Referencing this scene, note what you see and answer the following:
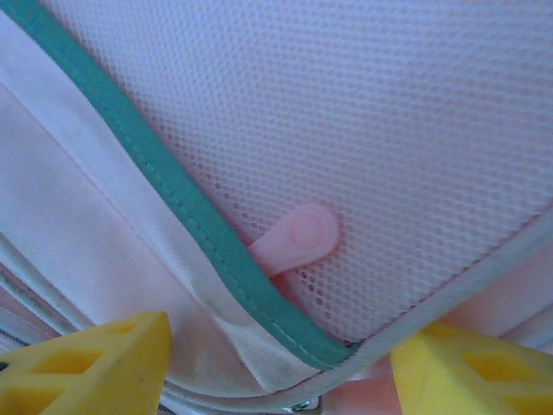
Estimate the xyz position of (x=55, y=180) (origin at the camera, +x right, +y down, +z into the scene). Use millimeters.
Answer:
(-65, -8, 101)

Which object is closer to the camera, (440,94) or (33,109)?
(440,94)

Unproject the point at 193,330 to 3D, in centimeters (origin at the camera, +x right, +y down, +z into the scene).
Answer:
(-2.4, 3.6, 10.0)

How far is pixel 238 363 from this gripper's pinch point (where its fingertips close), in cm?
1.8

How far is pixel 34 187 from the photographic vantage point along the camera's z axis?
10.1 centimetres

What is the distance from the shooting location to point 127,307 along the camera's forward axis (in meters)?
0.10

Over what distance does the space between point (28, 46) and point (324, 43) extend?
73mm

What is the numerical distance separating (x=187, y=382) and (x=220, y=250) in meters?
0.05

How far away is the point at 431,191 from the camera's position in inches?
2.68

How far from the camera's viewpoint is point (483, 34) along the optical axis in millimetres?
61

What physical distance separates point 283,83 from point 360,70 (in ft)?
0.05

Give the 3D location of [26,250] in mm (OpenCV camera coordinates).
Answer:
(-81, 14, 109)

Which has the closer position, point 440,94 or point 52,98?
point 440,94

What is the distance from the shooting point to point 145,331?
0.262ft

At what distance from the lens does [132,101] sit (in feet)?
0.28

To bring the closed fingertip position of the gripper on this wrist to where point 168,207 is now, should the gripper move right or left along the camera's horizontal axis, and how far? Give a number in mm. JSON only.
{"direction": "left", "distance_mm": 27}

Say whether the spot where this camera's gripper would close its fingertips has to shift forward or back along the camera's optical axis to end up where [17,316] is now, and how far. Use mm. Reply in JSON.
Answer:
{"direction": "forward", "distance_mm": 29}

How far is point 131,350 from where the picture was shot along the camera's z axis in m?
0.07

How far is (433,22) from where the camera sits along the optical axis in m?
0.06

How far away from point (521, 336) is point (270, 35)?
0.09m

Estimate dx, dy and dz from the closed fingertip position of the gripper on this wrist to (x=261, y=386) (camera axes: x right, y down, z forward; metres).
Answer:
(-0.005, 0.017, 0.002)

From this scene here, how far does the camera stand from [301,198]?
76mm

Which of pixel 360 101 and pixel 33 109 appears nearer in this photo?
pixel 360 101

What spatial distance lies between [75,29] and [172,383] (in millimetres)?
104

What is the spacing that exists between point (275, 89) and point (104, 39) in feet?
0.15
